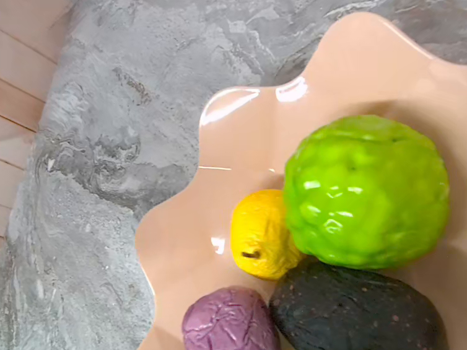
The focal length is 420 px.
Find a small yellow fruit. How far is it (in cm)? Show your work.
Pixel: (266, 253)
Edges: (247, 196), (276, 279)
Apparent span = sqrt((276 - 247)**2 + (279 - 196)**2) = 88 px
True span ~ 4.6 cm
Depth = focal length * true span / apparent span = 420 * 4.6 / 88 = 22.0 cm
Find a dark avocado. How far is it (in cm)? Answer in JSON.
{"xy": [357, 321], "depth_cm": 17.8}
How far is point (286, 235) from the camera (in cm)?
22.1
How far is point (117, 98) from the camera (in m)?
0.517
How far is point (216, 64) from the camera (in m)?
0.393
